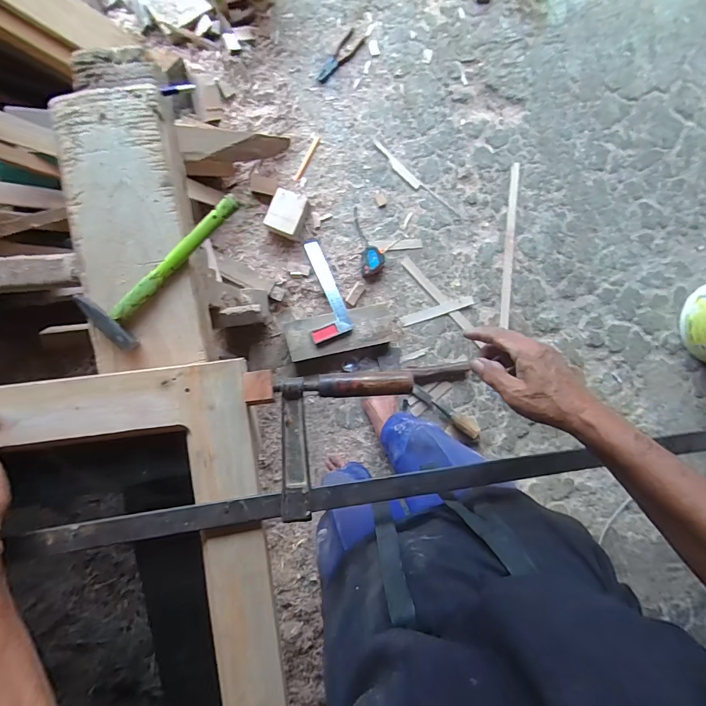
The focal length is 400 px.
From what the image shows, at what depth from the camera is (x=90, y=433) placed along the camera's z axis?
0.45 metres

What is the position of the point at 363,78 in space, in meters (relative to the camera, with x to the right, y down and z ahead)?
(0.031, -0.829, 1.208)

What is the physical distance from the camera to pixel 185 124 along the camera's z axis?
3.453 feet

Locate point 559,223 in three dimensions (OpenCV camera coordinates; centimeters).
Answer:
(63.8, -40.0, 123.6)

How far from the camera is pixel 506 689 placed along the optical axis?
236mm

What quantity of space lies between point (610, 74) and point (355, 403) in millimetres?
1271

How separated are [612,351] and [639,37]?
95.8cm

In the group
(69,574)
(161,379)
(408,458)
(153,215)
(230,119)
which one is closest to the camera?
(161,379)

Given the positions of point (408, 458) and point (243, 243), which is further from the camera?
point (243, 243)

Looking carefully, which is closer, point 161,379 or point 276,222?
point 161,379

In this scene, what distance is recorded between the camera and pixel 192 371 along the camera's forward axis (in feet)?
1.47

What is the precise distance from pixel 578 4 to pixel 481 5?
0.30m

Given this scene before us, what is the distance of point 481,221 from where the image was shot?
1244 mm

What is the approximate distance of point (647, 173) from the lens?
4.055ft

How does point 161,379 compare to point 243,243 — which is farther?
point 243,243

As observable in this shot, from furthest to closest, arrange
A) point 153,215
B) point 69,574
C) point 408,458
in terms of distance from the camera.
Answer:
point 69,574
point 408,458
point 153,215

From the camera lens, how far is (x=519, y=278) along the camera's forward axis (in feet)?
4.06

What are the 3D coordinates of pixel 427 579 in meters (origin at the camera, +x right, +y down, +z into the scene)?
(0.069, 0.210, 0.371)

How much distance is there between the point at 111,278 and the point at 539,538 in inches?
23.22

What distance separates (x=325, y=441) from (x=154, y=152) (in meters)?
0.92

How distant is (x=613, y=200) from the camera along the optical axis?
1.24m

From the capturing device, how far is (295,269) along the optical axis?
1194 millimetres

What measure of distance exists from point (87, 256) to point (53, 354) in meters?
0.70
